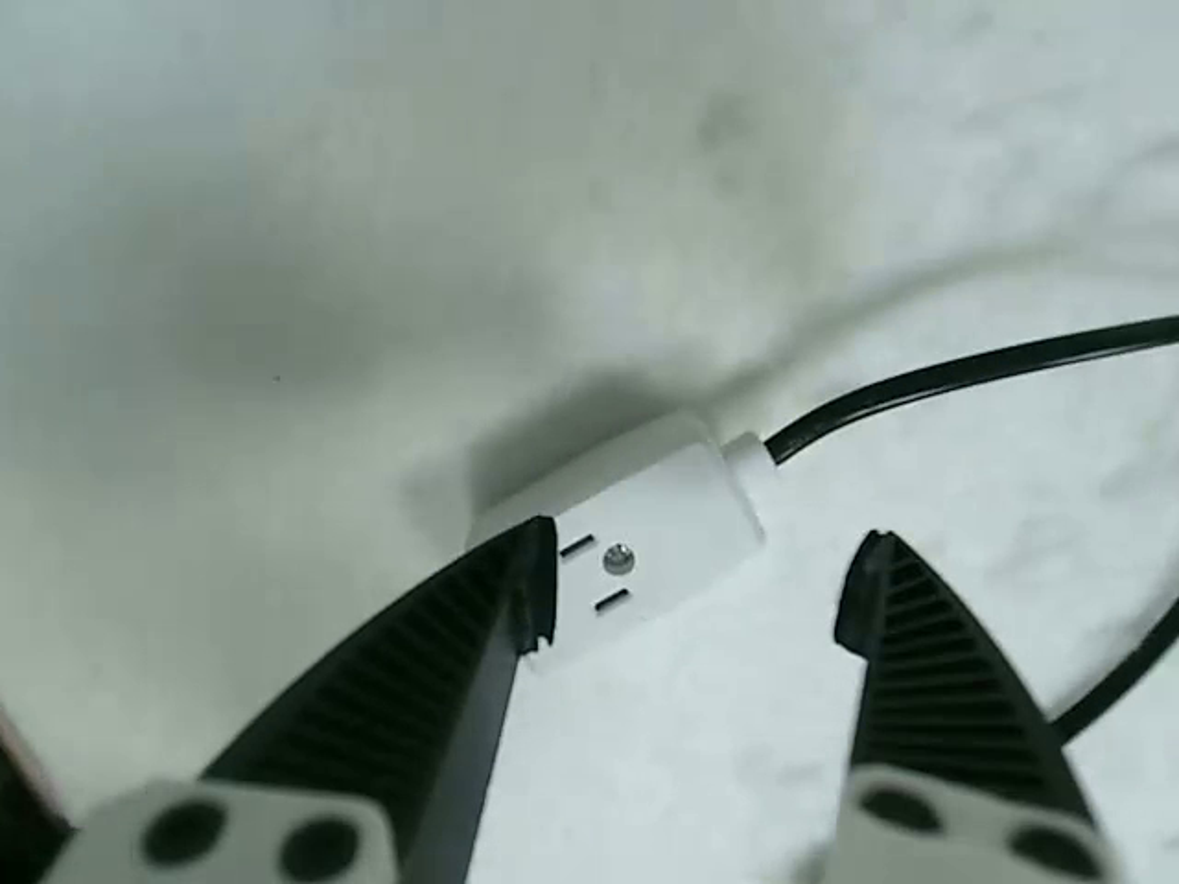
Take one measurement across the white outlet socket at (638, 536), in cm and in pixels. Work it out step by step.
Physical size ≈ 3.5 cm
Edge pixels: (591, 452), (676, 603)
Size in the image = √((676 − 591)² + (603 − 452)²) = 173 px
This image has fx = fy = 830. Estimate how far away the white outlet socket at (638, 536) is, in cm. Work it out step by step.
Distance = focal length × physical size / size in the image = 830 × 3.5 / 173 = 16.8 cm
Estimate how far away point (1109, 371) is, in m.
0.169
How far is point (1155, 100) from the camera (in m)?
0.157
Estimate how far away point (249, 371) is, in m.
0.157
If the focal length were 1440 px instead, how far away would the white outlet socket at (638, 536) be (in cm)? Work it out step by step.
Distance = focal length × physical size / size in the image = 1440 × 3.5 / 173 = 29.1 cm
